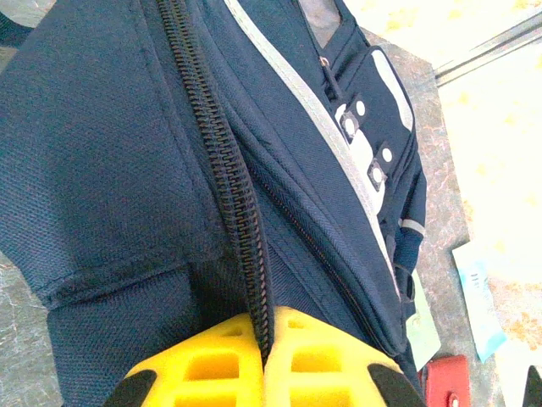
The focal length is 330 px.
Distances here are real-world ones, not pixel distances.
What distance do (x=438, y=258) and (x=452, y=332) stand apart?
0.350ft

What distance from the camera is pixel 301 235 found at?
134mm

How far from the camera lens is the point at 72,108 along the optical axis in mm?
82

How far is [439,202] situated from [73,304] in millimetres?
554

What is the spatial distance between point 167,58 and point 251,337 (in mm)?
74

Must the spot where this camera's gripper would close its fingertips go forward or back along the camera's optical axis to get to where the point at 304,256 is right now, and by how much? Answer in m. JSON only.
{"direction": "forward", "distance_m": 0.040}

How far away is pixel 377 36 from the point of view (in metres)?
0.519

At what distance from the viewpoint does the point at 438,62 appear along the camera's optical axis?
2.032ft

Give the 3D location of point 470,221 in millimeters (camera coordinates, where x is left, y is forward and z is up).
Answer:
(-385, 625, -33)

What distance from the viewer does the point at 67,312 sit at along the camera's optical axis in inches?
3.03

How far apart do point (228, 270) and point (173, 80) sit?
0.171ft

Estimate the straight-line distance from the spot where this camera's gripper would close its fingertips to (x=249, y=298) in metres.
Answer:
0.023

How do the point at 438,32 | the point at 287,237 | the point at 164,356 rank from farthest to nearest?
the point at 438,32 → the point at 287,237 → the point at 164,356

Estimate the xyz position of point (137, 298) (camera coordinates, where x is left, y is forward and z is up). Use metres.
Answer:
(0.032, 0.082, -0.023)

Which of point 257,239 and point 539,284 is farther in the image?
point 539,284

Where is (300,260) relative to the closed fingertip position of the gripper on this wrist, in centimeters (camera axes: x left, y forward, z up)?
(-1.2, 3.8, 1.2)

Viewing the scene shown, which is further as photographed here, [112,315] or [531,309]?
[531,309]

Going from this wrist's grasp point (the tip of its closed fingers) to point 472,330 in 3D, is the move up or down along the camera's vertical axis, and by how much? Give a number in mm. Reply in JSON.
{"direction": "down", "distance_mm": 159}

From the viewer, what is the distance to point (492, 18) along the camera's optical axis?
0.518 meters

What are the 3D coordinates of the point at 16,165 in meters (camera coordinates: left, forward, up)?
(0.058, 0.076, 0.009)

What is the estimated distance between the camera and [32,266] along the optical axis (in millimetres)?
75

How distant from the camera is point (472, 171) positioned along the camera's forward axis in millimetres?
622

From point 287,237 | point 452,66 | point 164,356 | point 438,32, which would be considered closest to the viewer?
point 164,356

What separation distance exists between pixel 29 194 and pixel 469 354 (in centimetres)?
59.1

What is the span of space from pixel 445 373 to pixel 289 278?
16.10 inches

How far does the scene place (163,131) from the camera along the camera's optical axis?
86 mm

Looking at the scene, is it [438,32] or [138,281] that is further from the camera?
[438,32]
